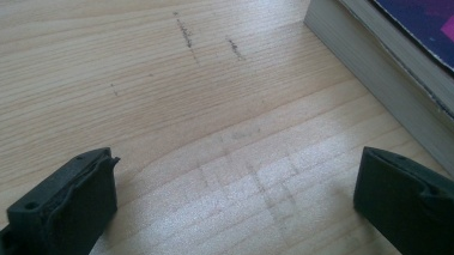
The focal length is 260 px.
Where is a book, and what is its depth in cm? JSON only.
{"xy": [415, 86], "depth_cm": 10.0}
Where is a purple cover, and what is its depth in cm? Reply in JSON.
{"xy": [427, 18], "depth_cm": 9.9}
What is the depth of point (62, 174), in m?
0.07
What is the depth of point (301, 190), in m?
0.10
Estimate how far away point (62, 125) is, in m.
0.12
